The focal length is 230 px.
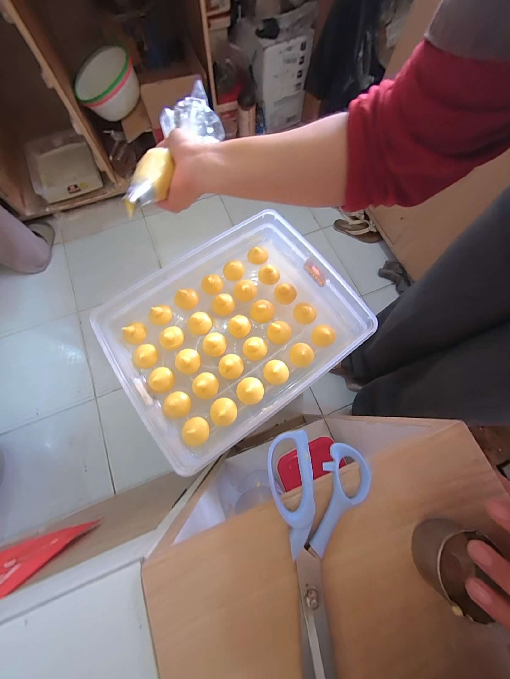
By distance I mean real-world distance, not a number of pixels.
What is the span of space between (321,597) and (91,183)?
149.3 cm

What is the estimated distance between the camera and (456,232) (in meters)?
0.874

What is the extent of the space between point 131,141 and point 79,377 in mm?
994

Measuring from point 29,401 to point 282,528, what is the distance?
1084 mm

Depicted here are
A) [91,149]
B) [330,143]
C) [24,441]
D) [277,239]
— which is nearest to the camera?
[330,143]

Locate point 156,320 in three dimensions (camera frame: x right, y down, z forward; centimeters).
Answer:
(-17.1, -3.2, 40.5)

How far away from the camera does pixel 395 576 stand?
7.26 inches

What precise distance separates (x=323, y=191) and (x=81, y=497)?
1.062 metres

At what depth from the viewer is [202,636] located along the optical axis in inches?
6.59

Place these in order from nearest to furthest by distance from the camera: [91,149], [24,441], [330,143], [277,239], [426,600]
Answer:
[426,600], [330,143], [277,239], [24,441], [91,149]

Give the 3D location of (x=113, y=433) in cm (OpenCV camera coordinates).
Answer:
(-52.1, 34.7, 85.8)

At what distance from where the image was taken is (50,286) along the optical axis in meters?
1.022

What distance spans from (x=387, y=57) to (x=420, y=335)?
1.103 metres

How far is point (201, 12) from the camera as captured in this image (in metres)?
0.922

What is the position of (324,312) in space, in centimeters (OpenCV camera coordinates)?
(13.2, -5.2, 44.4)

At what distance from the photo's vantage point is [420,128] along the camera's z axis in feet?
0.651

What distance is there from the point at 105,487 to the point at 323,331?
862mm

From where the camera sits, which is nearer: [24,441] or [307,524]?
[307,524]

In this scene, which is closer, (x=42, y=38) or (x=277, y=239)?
(x=277, y=239)

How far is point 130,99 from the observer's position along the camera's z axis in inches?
36.43

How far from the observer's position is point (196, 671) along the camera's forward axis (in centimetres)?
16.3

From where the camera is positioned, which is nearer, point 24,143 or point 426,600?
point 426,600

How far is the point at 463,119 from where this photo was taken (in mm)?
185
